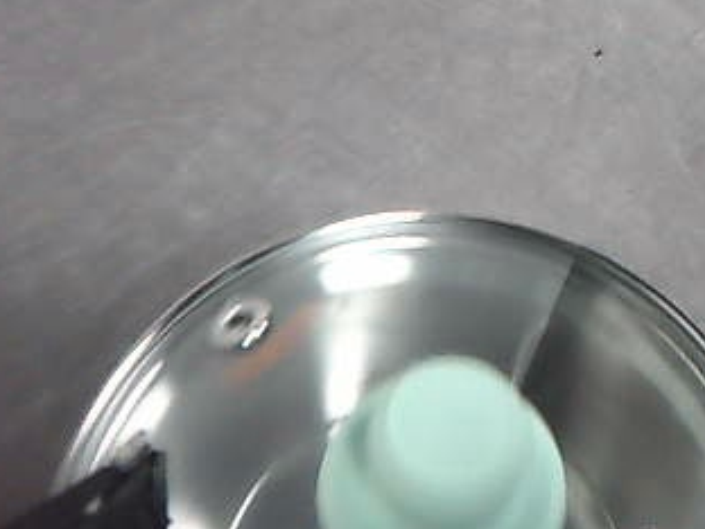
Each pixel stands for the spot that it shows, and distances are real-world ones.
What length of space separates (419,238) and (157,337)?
68 millimetres

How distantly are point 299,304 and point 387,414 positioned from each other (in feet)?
0.216

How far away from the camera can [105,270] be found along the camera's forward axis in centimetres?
43.3

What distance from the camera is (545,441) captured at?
0.690 feet

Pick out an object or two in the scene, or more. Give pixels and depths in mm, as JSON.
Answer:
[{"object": "lid", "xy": [434, 475], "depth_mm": 189}]

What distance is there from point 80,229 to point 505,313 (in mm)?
240

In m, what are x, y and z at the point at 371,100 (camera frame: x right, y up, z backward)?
(0.009, 0.078, -0.489)

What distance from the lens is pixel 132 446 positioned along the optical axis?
23.4 cm

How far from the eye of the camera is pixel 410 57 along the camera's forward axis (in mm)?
505

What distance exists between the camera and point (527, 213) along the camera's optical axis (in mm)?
451

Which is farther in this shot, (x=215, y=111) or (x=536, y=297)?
(x=215, y=111)

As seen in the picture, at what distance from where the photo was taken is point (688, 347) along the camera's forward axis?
0.244m

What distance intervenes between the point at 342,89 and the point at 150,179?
10.0cm

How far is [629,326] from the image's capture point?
0.811 feet

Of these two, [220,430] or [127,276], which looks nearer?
[220,430]

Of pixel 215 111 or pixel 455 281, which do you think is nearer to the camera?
pixel 455 281

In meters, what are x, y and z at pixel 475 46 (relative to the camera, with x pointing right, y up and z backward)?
(0.062, 0.110, -0.511)

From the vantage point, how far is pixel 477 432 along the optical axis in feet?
0.628
